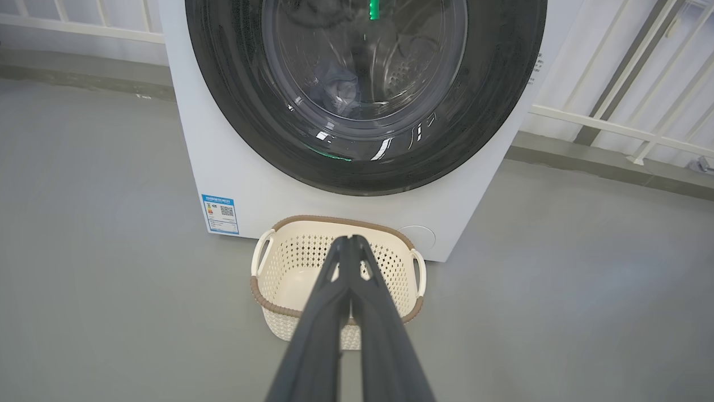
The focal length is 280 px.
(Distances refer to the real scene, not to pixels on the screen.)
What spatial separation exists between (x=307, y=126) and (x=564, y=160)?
4.387 ft

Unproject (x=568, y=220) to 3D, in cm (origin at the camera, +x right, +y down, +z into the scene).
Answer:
(72.9, 6.7, 93.8)

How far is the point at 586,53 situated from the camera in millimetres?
1092

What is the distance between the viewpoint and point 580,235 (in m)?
0.88

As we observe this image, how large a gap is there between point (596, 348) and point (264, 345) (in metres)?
0.67

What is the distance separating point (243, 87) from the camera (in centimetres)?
39.5

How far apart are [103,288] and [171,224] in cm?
18.2

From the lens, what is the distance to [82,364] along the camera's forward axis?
398mm

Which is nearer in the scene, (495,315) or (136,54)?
(495,315)

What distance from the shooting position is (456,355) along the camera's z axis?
504mm

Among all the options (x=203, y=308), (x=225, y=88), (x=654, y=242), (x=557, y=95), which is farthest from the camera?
(x=557, y=95)

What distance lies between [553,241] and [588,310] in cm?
23.8

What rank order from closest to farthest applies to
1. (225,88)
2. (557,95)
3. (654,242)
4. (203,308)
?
1. (225,88)
2. (203,308)
3. (654,242)
4. (557,95)

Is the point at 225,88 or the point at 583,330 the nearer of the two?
the point at 225,88

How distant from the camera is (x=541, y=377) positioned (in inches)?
19.50

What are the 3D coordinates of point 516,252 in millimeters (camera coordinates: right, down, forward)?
(440, 141, 760)

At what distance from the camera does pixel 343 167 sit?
461 mm

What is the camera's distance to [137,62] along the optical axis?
42.87 inches

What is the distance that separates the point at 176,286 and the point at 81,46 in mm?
1218

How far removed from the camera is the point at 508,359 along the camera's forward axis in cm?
51.2

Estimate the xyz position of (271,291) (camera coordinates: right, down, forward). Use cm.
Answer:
(-15.6, 16.5, 50.7)

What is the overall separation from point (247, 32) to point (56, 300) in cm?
56.0

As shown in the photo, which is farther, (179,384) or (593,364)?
(593,364)
